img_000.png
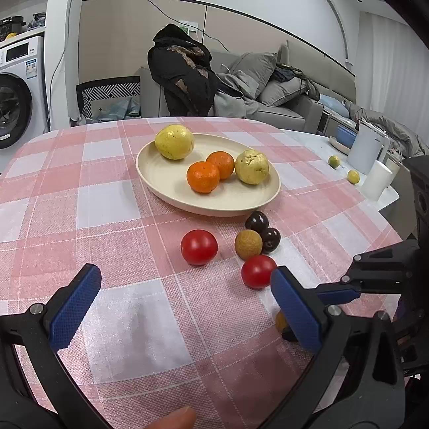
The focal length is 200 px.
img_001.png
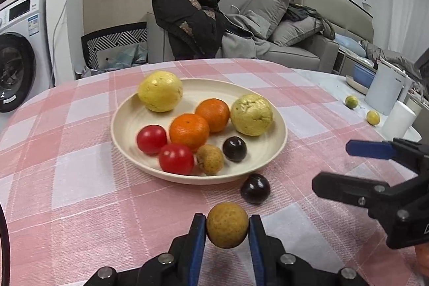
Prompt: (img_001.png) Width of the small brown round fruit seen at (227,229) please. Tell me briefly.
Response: Something like 1.0 in.

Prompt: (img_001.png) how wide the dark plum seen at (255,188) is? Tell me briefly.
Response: 1.0 in or so.

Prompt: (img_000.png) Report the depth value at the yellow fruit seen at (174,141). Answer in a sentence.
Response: It's about 10.5 in away.

